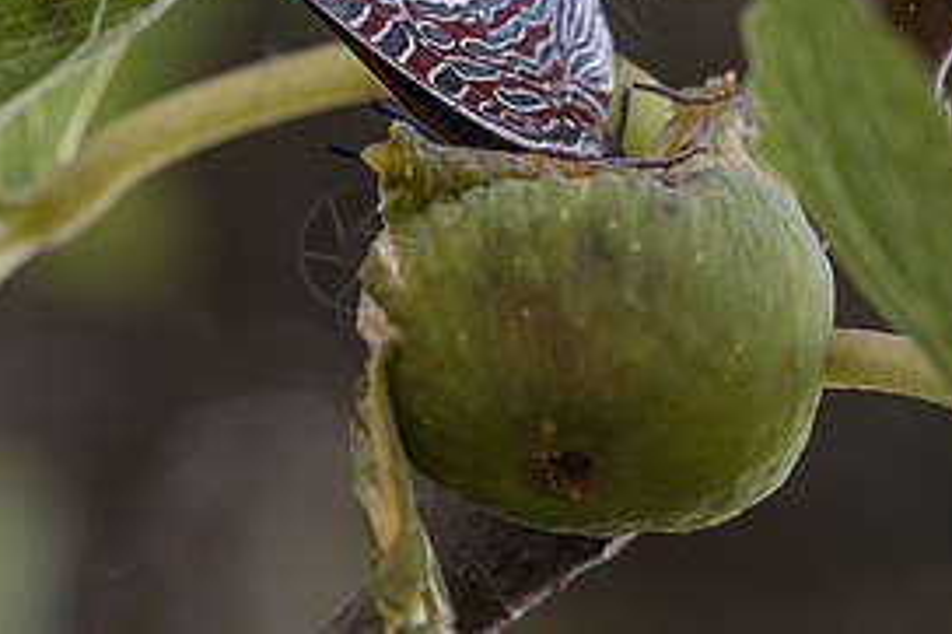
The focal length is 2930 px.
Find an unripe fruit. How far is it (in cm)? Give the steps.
Position in the image: (600, 327)
Edges: (365, 288), (820, 362)
Apparent span = √((820 − 365)² + (362 − 288)²) = 461 px
Physical span ≈ 3.6 cm
Depth = focal length × physical span / apparent span = 2930 × 3.6 / 461 = 22.9 cm
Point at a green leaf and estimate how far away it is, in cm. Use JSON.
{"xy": [876, 173], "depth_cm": 19.6}
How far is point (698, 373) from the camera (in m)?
0.224
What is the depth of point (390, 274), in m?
0.230
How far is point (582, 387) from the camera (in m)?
0.223
